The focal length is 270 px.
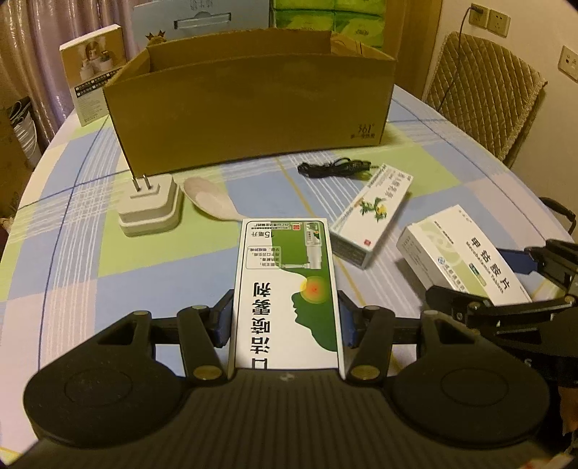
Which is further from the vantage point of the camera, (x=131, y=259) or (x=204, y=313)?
(x=131, y=259)

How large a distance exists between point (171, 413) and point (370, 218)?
0.686 ft

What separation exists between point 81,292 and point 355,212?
0.26m

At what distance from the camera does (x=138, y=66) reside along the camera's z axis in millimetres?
283

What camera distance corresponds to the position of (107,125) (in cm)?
39.8

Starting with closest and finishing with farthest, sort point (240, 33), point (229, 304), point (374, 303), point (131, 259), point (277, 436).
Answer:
point (277, 436) < point (229, 304) < point (374, 303) < point (131, 259) < point (240, 33)

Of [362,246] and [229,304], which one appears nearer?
[229,304]

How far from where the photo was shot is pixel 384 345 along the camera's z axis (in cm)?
7.4

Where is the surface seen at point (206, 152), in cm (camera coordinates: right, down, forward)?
(-9.5, -9.1, 29.6)

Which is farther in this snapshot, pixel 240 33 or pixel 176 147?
pixel 240 33

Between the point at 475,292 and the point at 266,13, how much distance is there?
22.54 inches

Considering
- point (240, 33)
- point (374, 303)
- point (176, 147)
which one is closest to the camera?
point (374, 303)

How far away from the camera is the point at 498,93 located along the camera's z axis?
0.58 meters

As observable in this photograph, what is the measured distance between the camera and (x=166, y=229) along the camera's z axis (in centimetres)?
24.1

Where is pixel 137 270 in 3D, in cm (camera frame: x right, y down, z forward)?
(-13.4, 3.5, 21.2)

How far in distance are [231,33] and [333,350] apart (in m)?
0.46

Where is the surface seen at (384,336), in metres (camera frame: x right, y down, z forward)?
(0.031, 0.034, 0.079)

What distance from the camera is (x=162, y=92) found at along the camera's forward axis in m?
0.22

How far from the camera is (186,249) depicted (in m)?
0.23

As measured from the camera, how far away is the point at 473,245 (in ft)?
0.57

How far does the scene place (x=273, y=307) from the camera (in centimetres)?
12.7

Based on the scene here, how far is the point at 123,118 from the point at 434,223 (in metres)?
0.31

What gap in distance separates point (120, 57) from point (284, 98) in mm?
393
